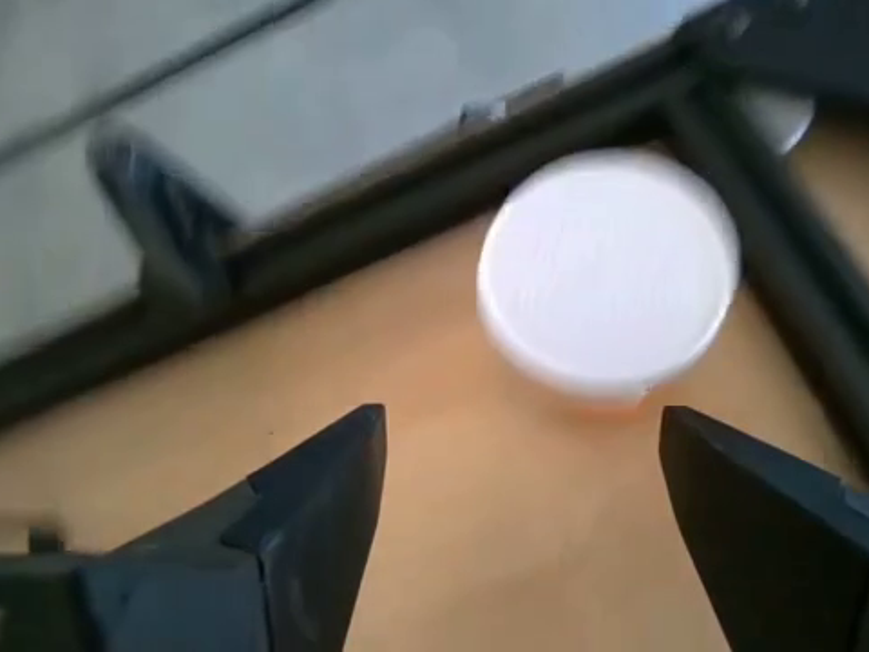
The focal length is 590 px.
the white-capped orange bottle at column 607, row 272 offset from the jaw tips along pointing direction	0.007 m
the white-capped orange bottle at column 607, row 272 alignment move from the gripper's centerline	Right by 0.014 m; up by 0.027 m
